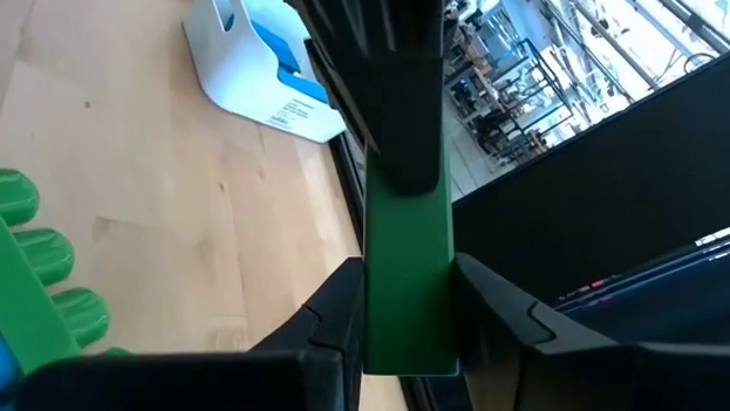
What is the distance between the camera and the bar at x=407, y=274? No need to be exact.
around 0.10 m
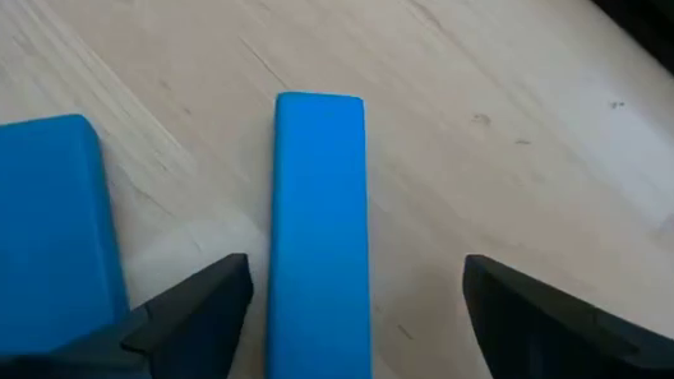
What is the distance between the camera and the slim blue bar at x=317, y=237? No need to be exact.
around 0.10 m
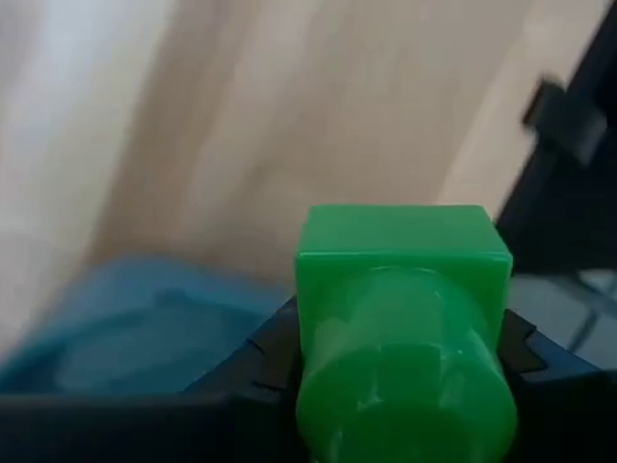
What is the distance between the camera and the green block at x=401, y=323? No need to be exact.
around 0.05 m
